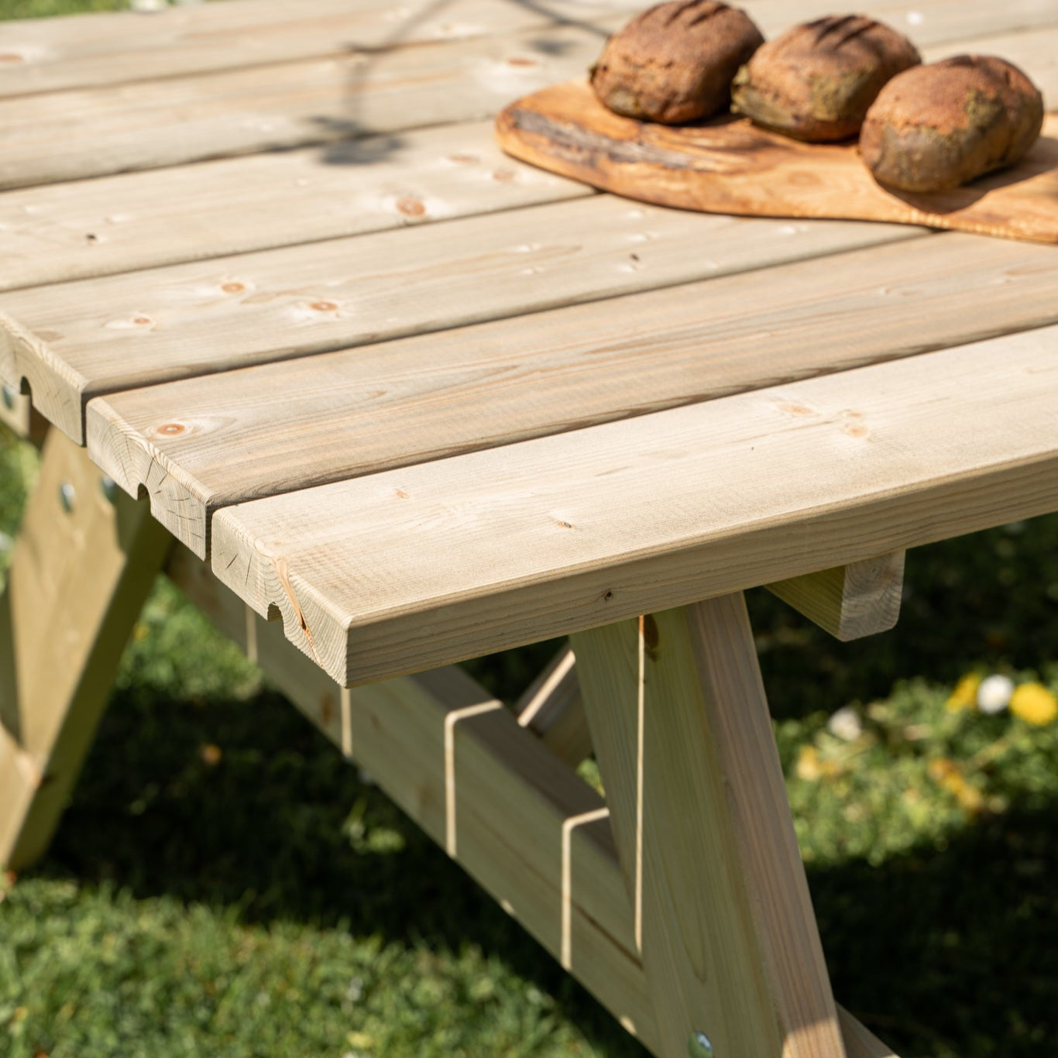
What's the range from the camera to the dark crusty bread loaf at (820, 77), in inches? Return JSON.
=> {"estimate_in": 75.9}
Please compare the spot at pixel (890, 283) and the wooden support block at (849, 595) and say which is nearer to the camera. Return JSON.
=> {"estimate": "wooden support block at (849, 595)"}
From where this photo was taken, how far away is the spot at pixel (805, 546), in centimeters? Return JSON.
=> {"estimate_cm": 143.6}
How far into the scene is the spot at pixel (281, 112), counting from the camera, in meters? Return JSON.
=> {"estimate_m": 2.154}
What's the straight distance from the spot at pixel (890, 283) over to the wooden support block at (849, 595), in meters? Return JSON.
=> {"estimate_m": 0.353}
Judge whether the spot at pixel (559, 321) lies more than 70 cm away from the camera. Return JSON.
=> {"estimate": true}
